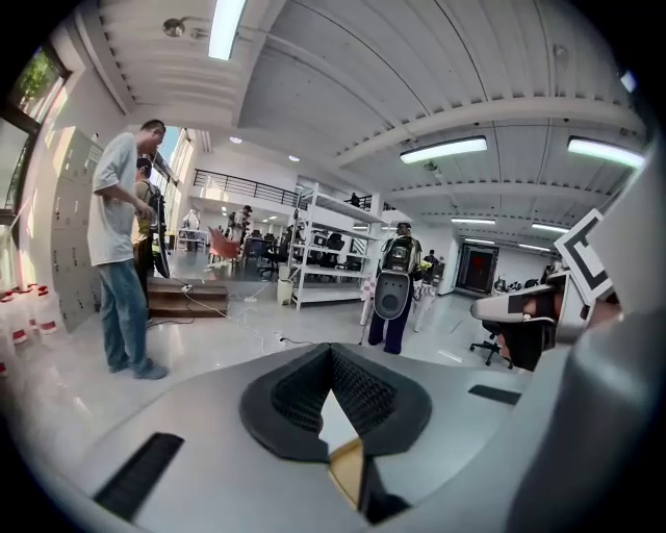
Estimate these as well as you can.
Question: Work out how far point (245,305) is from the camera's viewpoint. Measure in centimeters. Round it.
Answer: 213 cm

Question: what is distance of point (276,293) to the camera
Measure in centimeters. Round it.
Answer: 271 cm

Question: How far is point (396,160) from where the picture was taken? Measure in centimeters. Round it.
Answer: 240 cm

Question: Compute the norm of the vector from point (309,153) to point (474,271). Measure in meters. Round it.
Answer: 6.62 m

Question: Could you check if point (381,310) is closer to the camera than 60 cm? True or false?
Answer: false

